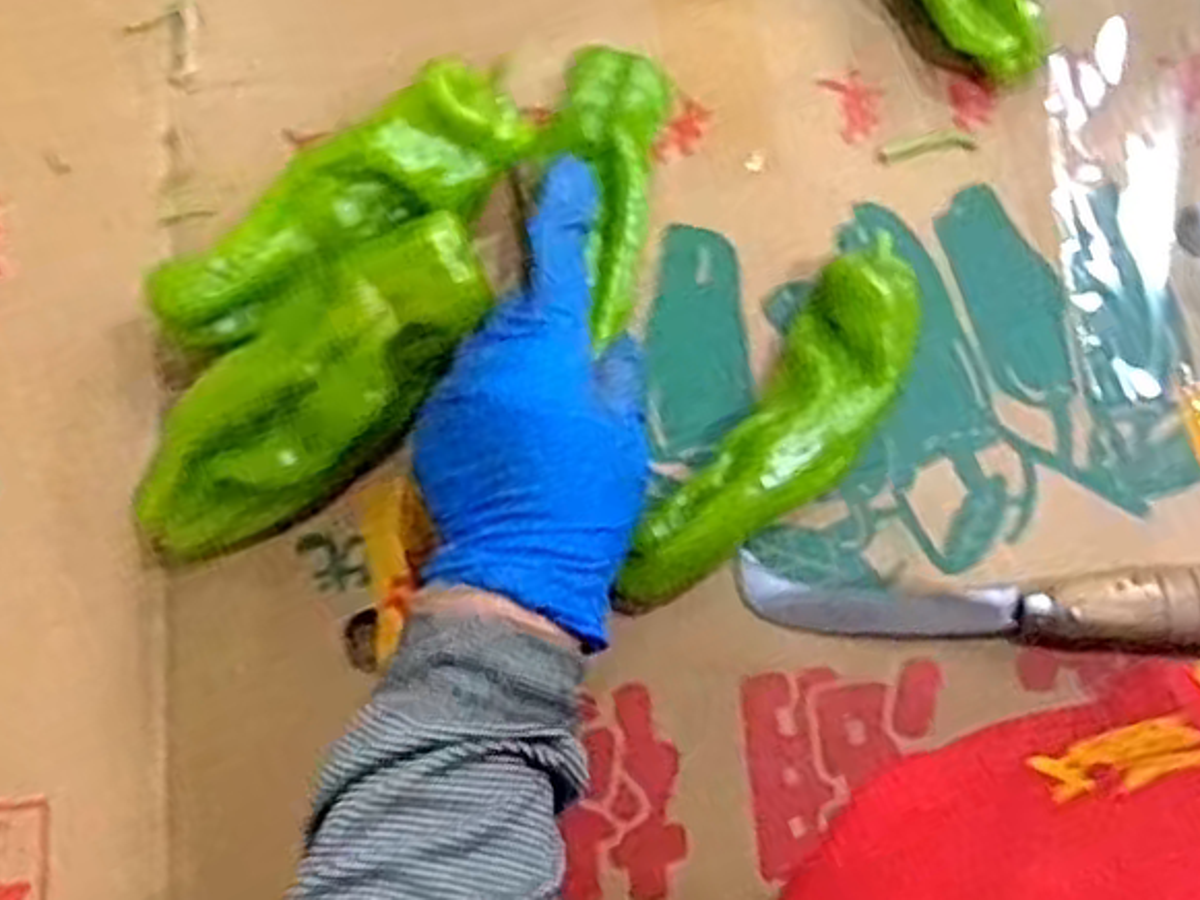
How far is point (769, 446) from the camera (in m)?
0.49
